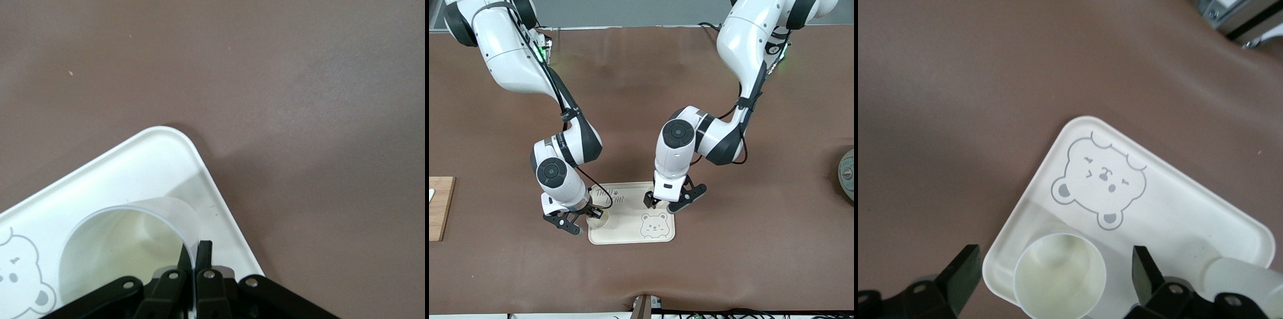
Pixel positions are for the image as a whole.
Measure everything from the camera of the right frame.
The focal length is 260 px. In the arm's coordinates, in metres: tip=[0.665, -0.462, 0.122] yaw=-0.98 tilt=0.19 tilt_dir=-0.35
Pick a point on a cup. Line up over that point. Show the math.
Cup: at (1061, 276)
Going straight down, the gripper lands at: (1046, 221)
Error right in the image ~ 0.012 m
Error up in the image ~ -0.055 m
Image right, in the arm's axes = (cos(yaw), sin(yaw)) = (cos(-0.98), sin(-0.98)) = (0.557, -0.830)
Image up, in the arm's axes = (-sin(yaw), cos(yaw)) = (0.830, 0.557)
Move = error right * image right + error up * image up = 0.012 * (0.557, -0.830) + (-0.055) * (0.830, 0.557) = (-0.039, -0.041) m
Goal = tip + move = (0.665, -0.462) + (-0.039, -0.041) = (0.626, -0.503) m
Length of the move = sqrt((-0.039)**2 + (-0.041)**2) = 0.057 m
Already lined up (within 0.02 m)? 0.057 >= 0.02, so no
